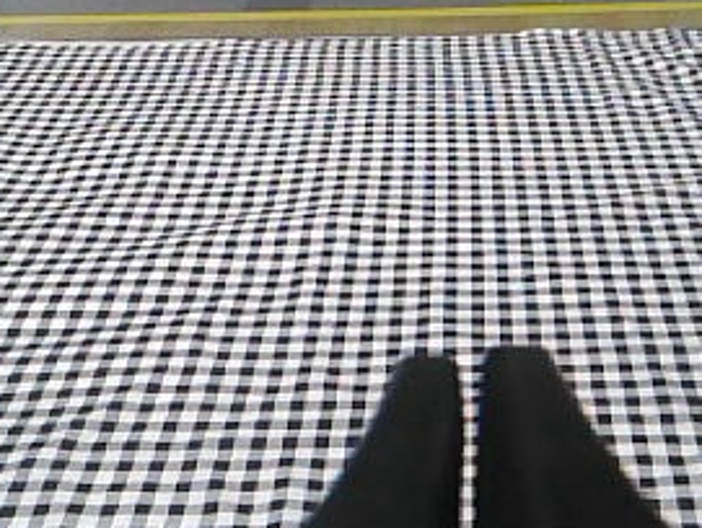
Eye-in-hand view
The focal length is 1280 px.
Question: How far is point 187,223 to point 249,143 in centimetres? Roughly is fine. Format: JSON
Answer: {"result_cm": 17}

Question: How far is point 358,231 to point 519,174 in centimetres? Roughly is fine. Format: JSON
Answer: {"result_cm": 17}

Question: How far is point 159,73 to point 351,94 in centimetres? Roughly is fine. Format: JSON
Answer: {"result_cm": 23}

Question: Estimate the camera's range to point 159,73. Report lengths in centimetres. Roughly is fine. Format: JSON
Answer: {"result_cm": 144}

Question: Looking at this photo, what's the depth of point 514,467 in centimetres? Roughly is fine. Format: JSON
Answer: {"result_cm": 10}

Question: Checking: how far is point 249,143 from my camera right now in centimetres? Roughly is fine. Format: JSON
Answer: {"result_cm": 126}

